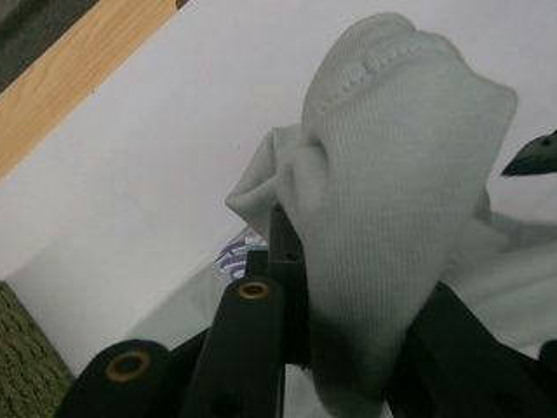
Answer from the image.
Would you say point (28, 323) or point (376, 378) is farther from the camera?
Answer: point (28, 323)
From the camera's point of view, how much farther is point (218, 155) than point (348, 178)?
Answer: 26.9 cm
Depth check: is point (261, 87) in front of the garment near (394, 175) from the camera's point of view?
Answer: no
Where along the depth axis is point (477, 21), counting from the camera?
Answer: 32.1 cm
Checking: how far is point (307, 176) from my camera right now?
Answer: 7.8 cm
